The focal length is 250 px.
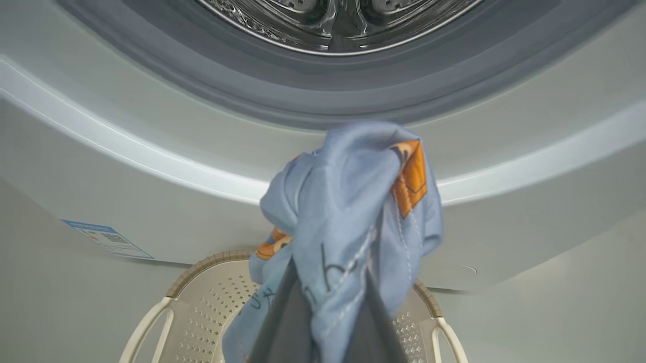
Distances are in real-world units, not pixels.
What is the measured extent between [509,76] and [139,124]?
0.230m

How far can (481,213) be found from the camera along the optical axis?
0.191 meters

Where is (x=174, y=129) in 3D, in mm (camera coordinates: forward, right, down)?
(170, -106, -44)

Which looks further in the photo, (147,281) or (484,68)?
(147,281)

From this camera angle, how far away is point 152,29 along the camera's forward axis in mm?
124

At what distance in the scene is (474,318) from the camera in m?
0.384

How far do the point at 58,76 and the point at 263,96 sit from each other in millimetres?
128

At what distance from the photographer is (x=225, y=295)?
27.4cm

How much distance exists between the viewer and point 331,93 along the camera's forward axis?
144 mm

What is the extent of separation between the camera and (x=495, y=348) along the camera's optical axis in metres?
0.363

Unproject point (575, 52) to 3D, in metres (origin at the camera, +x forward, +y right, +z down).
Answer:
(0.110, 0.120, -0.067)

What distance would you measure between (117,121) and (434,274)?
1.210 ft

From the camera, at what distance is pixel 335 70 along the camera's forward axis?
144 millimetres

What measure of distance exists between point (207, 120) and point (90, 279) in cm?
36.6

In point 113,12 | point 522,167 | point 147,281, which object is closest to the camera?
point 113,12

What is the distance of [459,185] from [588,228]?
0.384 ft

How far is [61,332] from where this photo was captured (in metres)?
0.303

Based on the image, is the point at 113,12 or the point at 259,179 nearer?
the point at 113,12

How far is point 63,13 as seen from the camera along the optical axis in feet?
0.366

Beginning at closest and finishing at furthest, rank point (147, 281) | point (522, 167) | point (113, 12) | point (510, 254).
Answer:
point (113, 12), point (522, 167), point (510, 254), point (147, 281)

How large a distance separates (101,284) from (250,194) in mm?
329

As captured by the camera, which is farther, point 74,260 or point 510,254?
point 74,260

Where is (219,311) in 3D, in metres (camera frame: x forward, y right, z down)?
(0.274, -0.119, 0.136)
